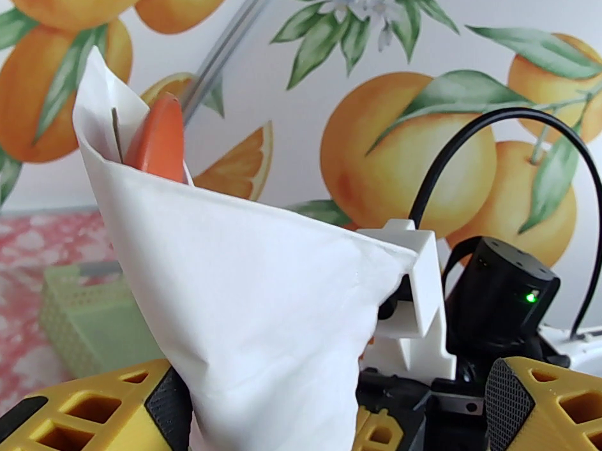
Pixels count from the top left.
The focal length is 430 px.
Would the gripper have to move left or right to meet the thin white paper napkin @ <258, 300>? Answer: left
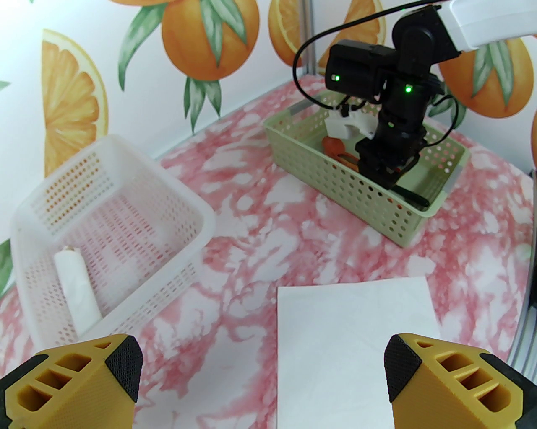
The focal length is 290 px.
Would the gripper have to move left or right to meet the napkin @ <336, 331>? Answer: right
